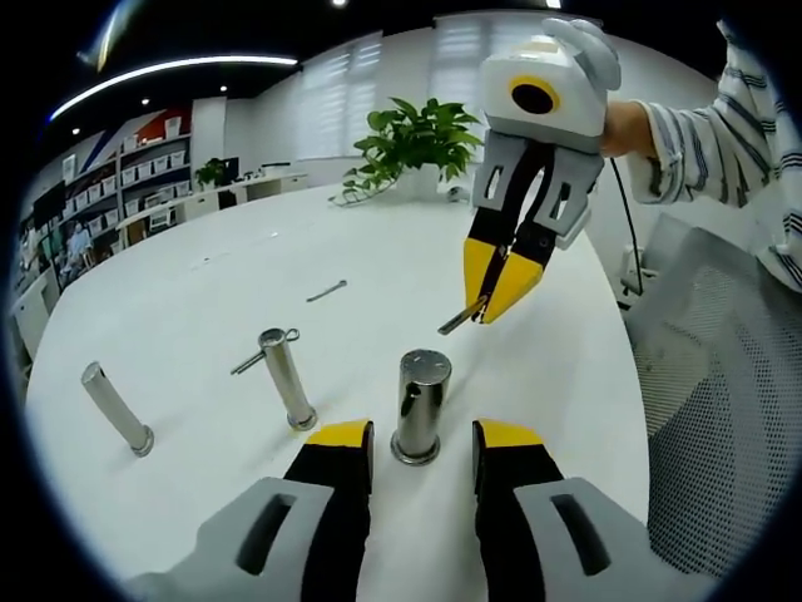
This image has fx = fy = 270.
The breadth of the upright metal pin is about 0.6 in.
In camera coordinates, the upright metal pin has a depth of 3.8 in.
